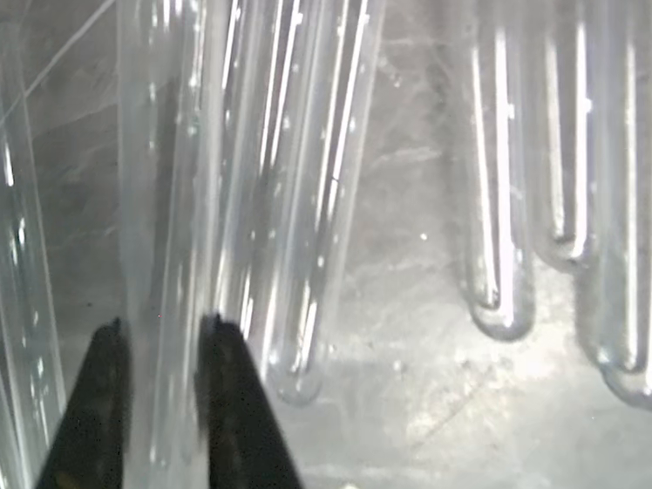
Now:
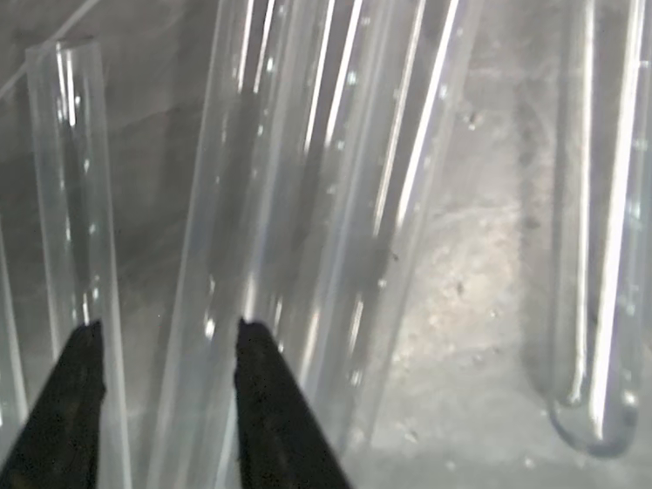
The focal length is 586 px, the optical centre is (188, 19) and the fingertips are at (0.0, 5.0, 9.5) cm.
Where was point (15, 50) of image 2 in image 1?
[49, 46]
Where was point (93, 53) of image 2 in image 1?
[107, 45]
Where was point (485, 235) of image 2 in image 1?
[414, 171]
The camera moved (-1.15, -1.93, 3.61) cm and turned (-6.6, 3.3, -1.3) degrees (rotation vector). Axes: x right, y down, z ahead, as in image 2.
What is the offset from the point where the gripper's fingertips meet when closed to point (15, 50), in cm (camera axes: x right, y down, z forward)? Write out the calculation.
In image 1: (49, 46)
Lens distortion: small
Corrected for the turn = (49, 46) rotated by (6.6, -3.3, 1.3) degrees = (13, -25)
Disparity in y = -25 - 50 = -75 px
Pixels from centre = -25 - 19 = -44 px
Depth = (focal length * move down - pixels from centre * move ahead) / disparity = (586 * (-1.93) - (-44) * 3.61) / (-75) = (-1130.98 - (-158.84)) / (-75) = -972.14 / (-75) = 13.0 cm
Right of the camera = (x - centre x) * depth / focal length = (15 - 188) * 13.0 / 586 = -3.8 cm
Down from the camera = (y - centre y) * depth / focal length = (50 - 19) * 13.0 / 586 = 0.7 cm
From the fingertips = (right, down, depth) - fingertips = (-3.8, 0.7, 13.0) - (0.0, 5.0, 9.5) = (-3.8, -4.3, 3.5) cm
Between the fingers? no
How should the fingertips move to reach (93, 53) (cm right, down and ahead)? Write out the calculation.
In image 1: (107, 45)
Lens distortion: small
Corrected for the turn = (107, 45) rotated by (6.6, -3.3, 1.3) degrees = (72, -25)
Disparity in y = -25 - 53 = -78 px
Pixels from centre = -25 - 19 = -44 px
Depth = (focal length * move down - pixels from centre * move ahead) / disparity = (586 * (-1.93) - (-44) * 3.61) / (-78) = (-1130.98 - (-158.84)) / (-78) = -972.14 / (-78) = 12.5 cm
Right of the camera = (x - centre x) * depth / focal length = (93 - 188) * 12.5 / 586 = -2.0 cm
Down from the camera = (y - centre y) * depth / focal length = (53 - 19) * 12.5 / 586 = 0.7 cm
From the fingertips = (right, down, depth) - fingertips = (-2.0, 0.7, 12.5) - (0.0, 5.0, 9.5) = (-2.0, -4.3, 3.0) cm
Between the fingers? no
